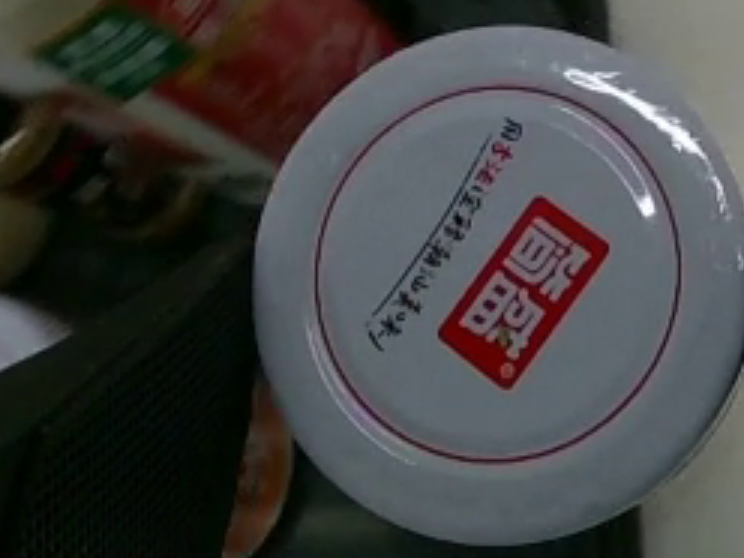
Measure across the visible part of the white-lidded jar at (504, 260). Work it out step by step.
Actual size ≈ 6.0 cm
Edges: (504, 28), (504, 544)
Size in the image = 544 - 28 = 516 px
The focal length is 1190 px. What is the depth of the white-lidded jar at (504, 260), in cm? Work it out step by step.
Distance = focal length · actual size / size in the image = 1190 · 6.0 / 516 = 13.8 cm
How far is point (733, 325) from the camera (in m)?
0.134
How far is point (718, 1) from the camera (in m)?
0.315
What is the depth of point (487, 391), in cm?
13.6
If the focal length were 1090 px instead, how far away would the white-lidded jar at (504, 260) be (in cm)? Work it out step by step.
Distance = focal length · actual size / size in the image = 1090 · 6.0 / 516 = 12.7 cm
